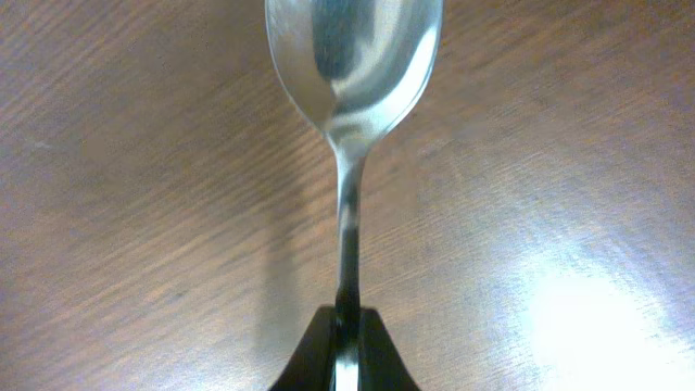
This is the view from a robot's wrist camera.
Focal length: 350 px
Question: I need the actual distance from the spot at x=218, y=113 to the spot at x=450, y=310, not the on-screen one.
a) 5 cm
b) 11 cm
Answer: b) 11 cm

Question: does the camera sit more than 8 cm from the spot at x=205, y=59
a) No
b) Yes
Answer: b) Yes

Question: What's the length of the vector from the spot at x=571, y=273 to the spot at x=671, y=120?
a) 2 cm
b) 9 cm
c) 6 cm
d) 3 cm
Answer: c) 6 cm

